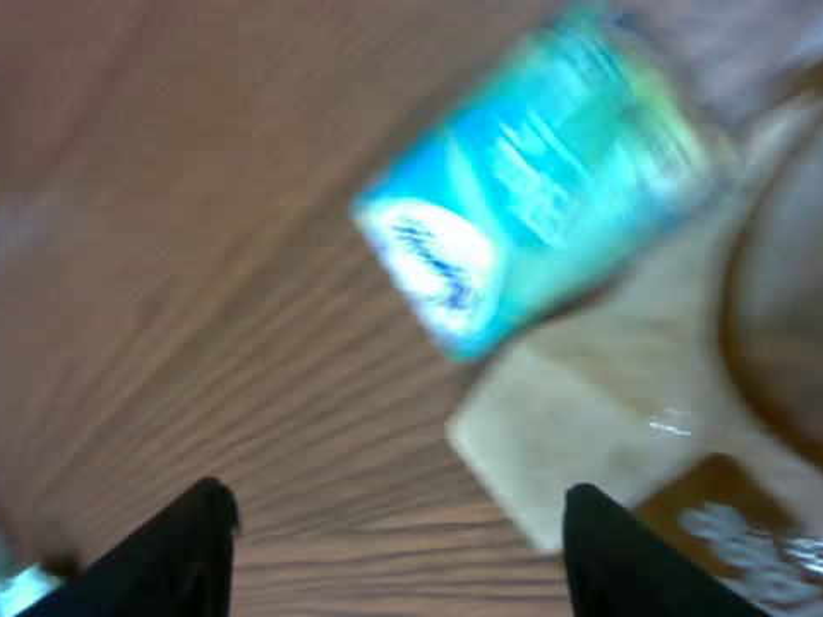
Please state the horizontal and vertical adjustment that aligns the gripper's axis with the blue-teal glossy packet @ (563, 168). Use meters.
Move 0.031 meters right and 0.049 meters up.
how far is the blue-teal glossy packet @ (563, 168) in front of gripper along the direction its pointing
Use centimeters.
4.4 centimeters forward.
